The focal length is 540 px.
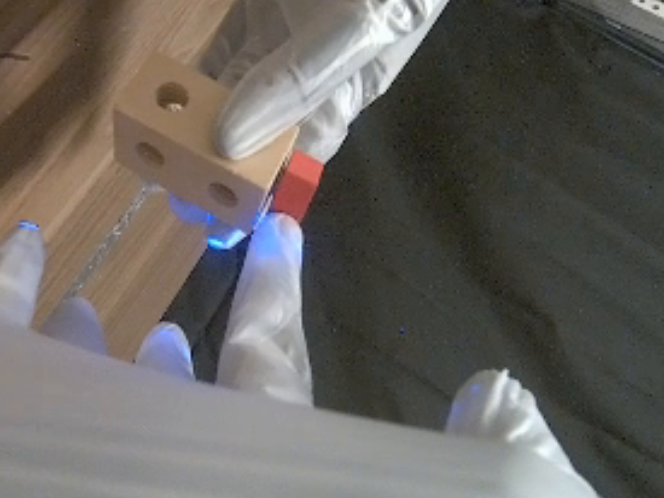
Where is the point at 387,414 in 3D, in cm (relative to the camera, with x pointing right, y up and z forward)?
(6.0, -18.4, 67.2)

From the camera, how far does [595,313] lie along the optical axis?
0.817 m

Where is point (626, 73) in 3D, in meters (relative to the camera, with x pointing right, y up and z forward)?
(0.457, 0.260, 1.031)

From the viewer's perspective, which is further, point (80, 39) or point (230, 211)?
point (80, 39)

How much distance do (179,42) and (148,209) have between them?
0.133 m

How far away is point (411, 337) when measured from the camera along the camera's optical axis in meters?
0.726

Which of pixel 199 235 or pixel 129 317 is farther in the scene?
pixel 199 235

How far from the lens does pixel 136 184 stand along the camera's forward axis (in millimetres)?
391

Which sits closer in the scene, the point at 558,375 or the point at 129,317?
the point at 129,317

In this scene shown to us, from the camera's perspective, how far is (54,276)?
0.325 meters

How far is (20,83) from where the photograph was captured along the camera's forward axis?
0.223 meters

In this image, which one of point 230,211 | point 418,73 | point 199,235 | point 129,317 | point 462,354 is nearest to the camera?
point 230,211

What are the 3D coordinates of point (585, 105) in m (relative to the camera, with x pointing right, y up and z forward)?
(0.380, 0.206, 0.981)

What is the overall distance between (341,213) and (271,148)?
1.913 feet

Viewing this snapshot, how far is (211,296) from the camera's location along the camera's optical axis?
662 millimetres

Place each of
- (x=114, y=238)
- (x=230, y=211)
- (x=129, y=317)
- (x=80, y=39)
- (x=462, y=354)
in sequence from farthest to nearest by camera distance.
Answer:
(x=462, y=354), (x=129, y=317), (x=114, y=238), (x=80, y=39), (x=230, y=211)

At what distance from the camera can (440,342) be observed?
0.736 metres

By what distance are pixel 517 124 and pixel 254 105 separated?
0.808 metres

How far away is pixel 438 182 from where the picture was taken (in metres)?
0.846

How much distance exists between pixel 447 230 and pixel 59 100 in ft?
2.064

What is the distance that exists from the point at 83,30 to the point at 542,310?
2.268 feet

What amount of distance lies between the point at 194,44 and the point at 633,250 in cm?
72.2

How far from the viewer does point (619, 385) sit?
30.69 inches
